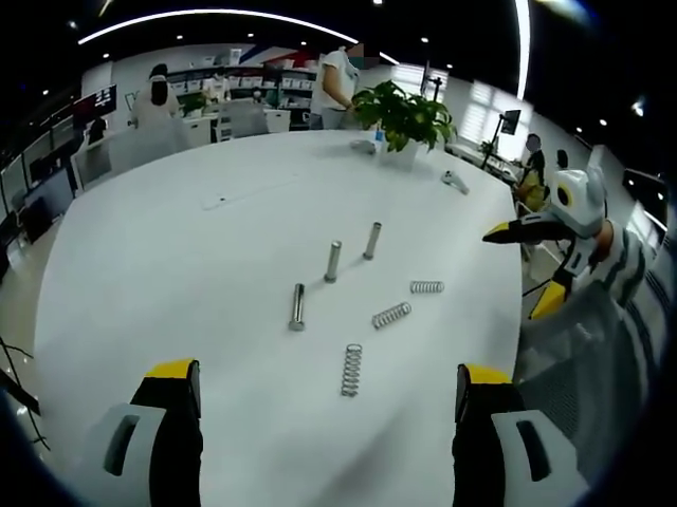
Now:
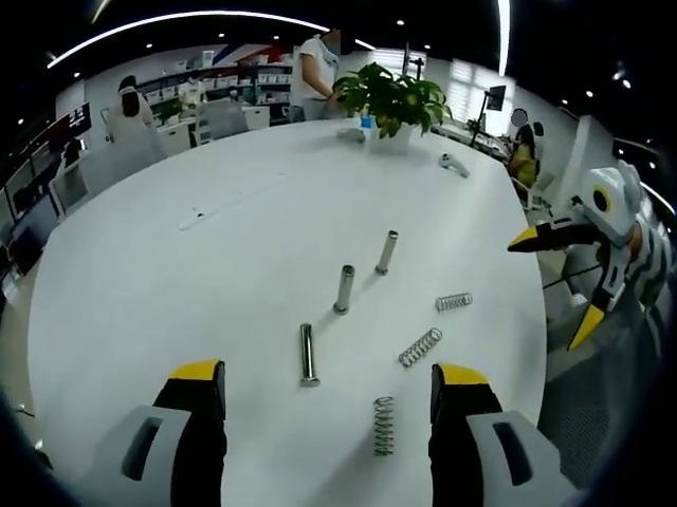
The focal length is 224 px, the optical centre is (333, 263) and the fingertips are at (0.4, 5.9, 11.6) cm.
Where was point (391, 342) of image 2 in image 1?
[367, 308]
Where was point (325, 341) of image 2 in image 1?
[313, 300]
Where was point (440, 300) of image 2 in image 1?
[415, 283]
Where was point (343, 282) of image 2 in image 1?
[332, 253]
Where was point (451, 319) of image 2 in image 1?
[422, 300]
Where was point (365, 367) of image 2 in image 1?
[343, 322]
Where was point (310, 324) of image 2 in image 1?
[303, 285]
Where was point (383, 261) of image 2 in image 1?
[369, 248]
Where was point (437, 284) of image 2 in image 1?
[414, 272]
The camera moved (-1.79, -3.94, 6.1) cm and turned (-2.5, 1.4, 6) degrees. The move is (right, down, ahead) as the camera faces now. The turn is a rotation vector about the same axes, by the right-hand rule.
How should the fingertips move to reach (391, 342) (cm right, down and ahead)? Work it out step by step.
In image 1: (367, 308)
Lens distortion: too large to triangulate
Estimated depth ≈ 20.5 cm
Right of the camera ≈ 5.7 cm
Down from the camera ≈ 7.8 cm
Offset = (right, down, depth) - fingertips = (5.7, 7.8, 20.5) - (0.4, 5.9, 11.6) = (5.3, 1.9, 8.9) cm
Between the fingers? no
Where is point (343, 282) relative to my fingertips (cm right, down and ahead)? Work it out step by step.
In image 1: (332, 253)
Lens distortion: small
Corrected for the turn = (332, 253) rotated by (2.5, -1.4, -6) degrees = (325, 244)
Disparity in y = 244 - 282 = -38 px
Pixels from centre = 244 - 263 = -19 px
Depth = (focal length × move down - pixels from centre × move ahead) / disparity = (224 × (-3.94) - (-19) × 6.1) / (-38) = (-882.56 - (-115.9)) / (-38) = -766.66 / (-38) = 20.2 cm
Right of the camera = (x - centre x) × depth / focal length = (343 - 333) × 20.2 / 224 = 0.9 cm
Down from the camera = (y - centre y) × depth / focal length = (282 - 263) × 20.2 / 224 = 1.7 cm
Offset = (right, down, depth) - fingertips = (0.9, 1.7, 20.2) - (0.4, 5.9, 11.6) = (0.5, -4.2, 8.6) cm
Between the fingers? no
